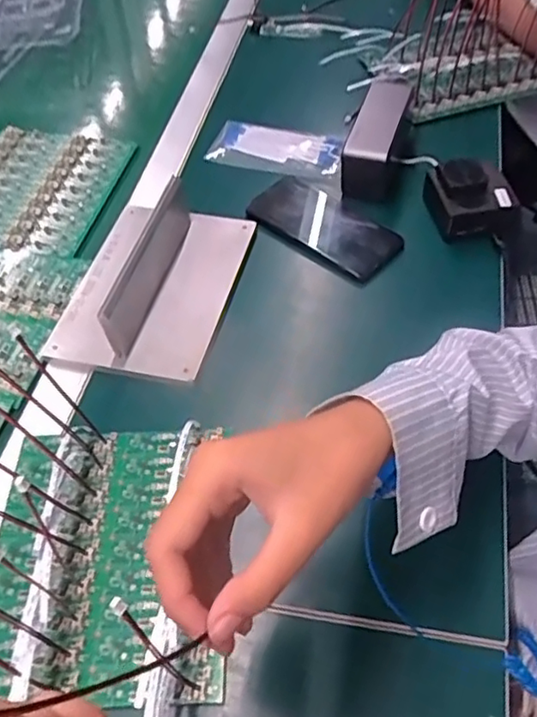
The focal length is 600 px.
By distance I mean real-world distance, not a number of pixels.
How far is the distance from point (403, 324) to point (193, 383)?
0.199 metres

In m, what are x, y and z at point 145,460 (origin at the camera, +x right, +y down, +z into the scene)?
(-0.094, 0.079, 0.459)

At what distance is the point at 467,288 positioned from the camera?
557 millimetres

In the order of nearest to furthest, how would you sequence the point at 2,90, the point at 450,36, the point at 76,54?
the point at 450,36 → the point at 2,90 → the point at 76,54

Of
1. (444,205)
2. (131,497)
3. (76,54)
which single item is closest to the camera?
(131,497)

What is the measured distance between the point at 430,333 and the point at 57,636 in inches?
15.07

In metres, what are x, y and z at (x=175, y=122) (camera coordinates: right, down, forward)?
(-0.106, -0.269, 0.724)

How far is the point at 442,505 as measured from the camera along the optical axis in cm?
29.7

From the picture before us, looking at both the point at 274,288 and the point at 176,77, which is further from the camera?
the point at 176,77

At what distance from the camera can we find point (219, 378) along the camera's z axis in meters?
0.498

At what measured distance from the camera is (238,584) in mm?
227

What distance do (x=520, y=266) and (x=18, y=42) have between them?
0.811 m

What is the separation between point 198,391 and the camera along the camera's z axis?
1.620 ft

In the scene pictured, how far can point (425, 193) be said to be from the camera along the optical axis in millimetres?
596

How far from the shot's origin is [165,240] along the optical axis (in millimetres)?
585

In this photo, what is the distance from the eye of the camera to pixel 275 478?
0.775 feet

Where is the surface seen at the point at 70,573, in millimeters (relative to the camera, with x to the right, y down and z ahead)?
(-136, 149, 408)

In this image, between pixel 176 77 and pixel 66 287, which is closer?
pixel 66 287

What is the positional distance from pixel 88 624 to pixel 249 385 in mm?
214

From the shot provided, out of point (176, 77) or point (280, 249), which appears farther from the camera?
point (176, 77)

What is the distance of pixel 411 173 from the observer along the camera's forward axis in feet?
2.107

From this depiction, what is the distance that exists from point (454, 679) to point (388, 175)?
0.472 m

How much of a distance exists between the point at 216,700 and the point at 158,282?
1.144 feet
